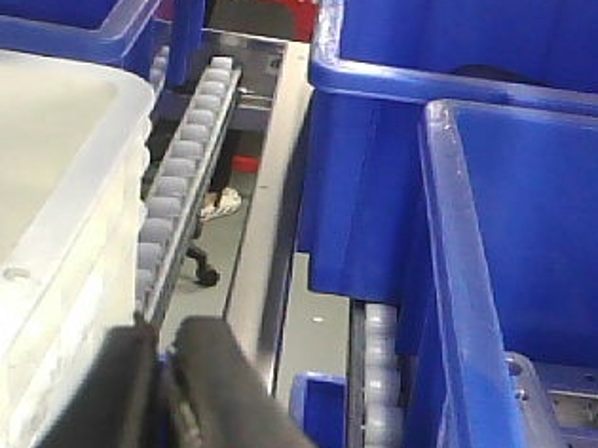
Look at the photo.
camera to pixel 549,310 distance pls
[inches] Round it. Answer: 22 inches
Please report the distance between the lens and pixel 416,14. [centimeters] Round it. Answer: 91 centimeters
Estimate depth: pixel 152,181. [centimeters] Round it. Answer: 90 centimeters
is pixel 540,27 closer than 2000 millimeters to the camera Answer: Yes
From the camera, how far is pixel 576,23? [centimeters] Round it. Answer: 90 centimeters
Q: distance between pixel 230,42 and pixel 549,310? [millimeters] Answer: 492 millimeters
